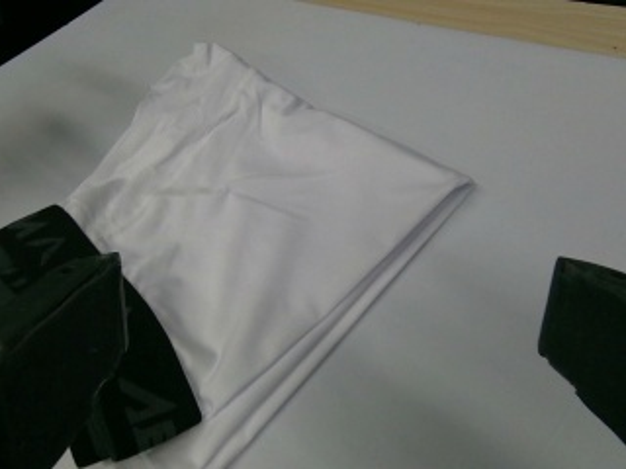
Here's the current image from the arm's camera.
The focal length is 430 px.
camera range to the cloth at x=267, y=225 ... 236 mm.
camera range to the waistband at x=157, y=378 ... 182 mm.
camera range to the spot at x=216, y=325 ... 204 mm.
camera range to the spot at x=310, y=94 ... 305 mm.
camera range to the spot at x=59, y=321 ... 65 mm.
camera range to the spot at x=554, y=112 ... 250 mm.
